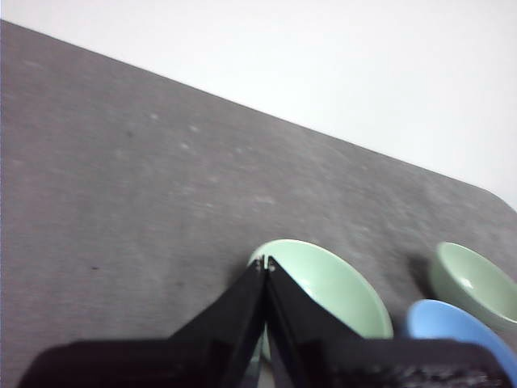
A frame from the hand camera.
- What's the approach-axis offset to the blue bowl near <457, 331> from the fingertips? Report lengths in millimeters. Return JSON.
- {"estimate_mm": 208}
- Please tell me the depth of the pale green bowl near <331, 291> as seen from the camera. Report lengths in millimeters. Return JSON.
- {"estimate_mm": 376}
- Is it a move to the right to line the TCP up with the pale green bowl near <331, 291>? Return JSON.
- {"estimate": true}
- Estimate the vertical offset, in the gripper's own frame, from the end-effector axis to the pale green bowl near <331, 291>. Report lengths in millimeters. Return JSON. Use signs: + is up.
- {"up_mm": -153}
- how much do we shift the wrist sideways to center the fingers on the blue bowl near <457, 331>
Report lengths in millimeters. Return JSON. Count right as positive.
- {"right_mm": 210}
